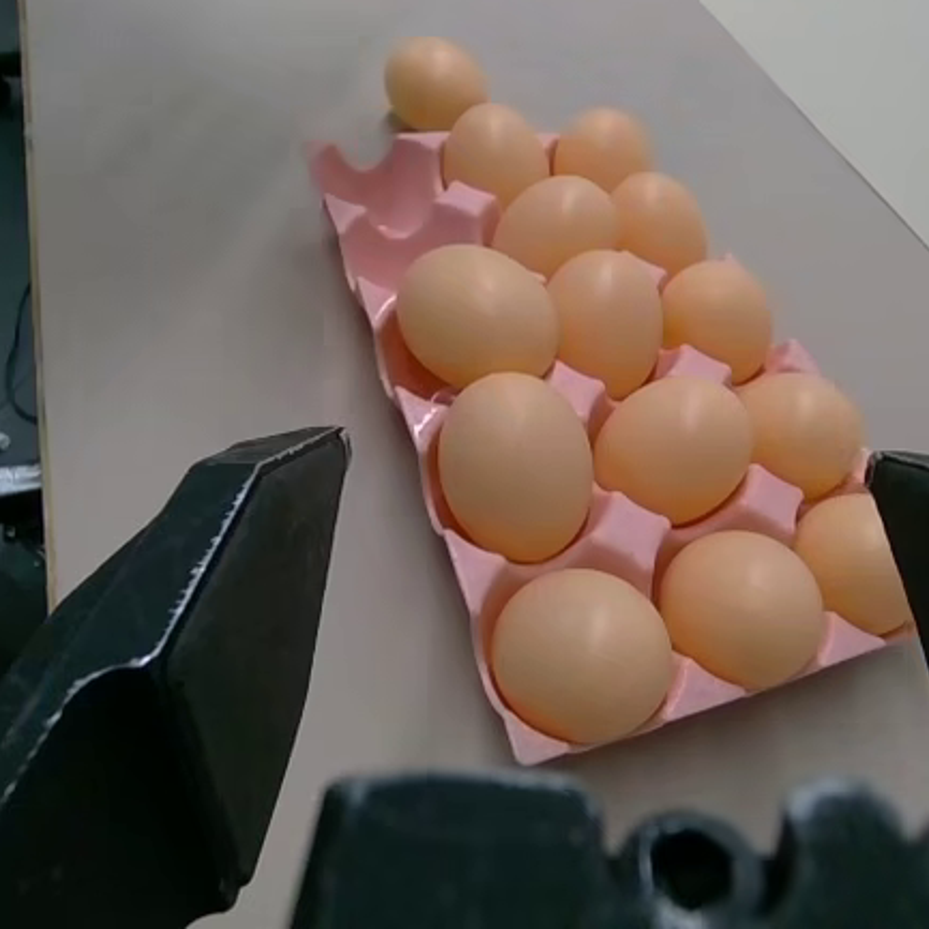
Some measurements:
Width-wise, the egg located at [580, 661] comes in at 41 mm.
